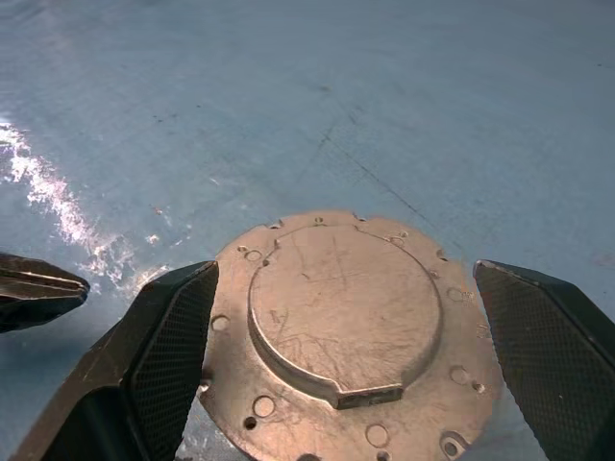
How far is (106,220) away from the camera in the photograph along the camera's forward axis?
20.9 cm

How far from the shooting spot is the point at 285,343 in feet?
0.287

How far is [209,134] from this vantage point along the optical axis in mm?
251

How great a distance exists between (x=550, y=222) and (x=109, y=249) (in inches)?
8.76

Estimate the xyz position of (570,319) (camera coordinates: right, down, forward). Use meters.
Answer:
(0.049, 0.016, 0.069)

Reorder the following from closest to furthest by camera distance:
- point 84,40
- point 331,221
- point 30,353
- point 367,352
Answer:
point 367,352 < point 331,221 < point 30,353 < point 84,40

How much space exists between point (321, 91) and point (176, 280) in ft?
0.733

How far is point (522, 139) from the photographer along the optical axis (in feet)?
0.734

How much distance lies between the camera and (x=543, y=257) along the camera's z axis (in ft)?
0.567

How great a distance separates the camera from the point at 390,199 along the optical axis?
0.206 meters

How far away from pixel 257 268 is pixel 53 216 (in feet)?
0.544

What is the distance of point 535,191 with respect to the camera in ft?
0.646

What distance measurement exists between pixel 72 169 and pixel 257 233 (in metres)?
0.176

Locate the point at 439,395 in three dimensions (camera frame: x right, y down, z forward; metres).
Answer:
(0.033, 0.040, 0.091)

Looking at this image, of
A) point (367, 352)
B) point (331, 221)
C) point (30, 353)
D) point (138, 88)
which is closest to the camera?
point (367, 352)

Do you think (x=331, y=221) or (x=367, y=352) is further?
(x=331, y=221)

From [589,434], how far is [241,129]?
0.762 feet

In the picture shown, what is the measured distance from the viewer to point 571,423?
0.067 metres

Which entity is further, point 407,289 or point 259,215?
point 259,215

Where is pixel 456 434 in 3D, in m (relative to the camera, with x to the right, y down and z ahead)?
(0.034, 0.046, 0.084)

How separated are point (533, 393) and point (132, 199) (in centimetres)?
20.9

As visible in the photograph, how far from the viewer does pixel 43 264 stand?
0.151 meters

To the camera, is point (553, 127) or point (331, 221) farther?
point (553, 127)
